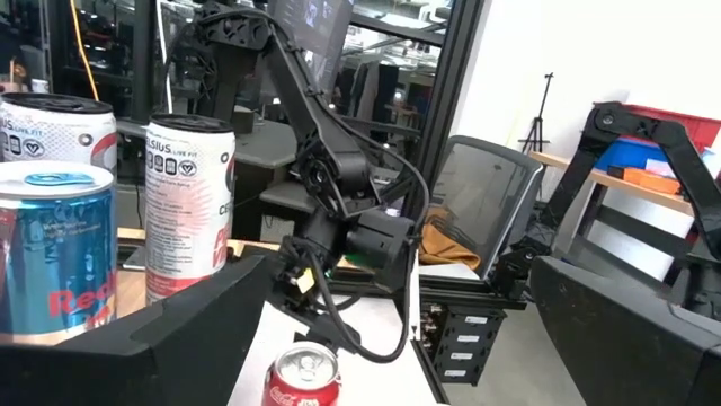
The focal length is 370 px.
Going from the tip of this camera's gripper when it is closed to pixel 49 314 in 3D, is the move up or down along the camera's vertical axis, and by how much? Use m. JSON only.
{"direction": "down", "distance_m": 0.032}

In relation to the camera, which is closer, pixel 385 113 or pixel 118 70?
pixel 118 70

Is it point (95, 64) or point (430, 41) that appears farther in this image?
point (430, 41)

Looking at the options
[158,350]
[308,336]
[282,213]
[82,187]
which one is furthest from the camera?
[282,213]

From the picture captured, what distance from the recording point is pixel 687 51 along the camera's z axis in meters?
2.622

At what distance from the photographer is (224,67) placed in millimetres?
487

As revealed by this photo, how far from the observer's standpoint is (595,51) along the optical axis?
117.33 inches

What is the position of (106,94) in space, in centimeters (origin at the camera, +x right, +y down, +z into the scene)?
(-199.6, -87.2, 279.7)

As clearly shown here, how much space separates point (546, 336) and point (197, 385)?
250.8cm

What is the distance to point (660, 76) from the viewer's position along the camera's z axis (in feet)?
9.052

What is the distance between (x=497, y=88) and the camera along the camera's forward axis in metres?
3.137

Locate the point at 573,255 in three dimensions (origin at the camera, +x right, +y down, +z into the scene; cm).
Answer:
(149.2, 34.6, 257.3)

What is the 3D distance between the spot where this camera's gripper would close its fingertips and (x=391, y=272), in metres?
0.281

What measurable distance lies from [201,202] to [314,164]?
17.3 cm

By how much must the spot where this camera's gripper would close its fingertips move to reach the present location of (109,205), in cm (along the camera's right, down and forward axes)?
(-13.9, -2.0, 7.3)

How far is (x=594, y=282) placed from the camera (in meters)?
0.085

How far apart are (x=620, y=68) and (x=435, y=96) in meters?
3.229

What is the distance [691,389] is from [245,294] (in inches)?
3.52

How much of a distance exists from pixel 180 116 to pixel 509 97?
3.312 meters

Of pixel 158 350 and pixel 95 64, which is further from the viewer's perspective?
pixel 95 64

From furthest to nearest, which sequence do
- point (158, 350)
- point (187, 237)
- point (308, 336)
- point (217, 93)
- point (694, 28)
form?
point (694, 28) → point (217, 93) → point (308, 336) → point (187, 237) → point (158, 350)

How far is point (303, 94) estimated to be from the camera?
42.1 centimetres

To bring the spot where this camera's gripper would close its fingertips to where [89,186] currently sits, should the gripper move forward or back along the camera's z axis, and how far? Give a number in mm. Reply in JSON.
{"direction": "forward", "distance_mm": 64}

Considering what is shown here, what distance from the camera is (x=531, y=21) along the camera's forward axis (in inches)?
118.55

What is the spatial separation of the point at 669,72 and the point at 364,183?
11.113ft

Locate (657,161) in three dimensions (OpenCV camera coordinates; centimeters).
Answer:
(153.2, -23.4, 188.2)

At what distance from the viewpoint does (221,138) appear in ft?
0.807
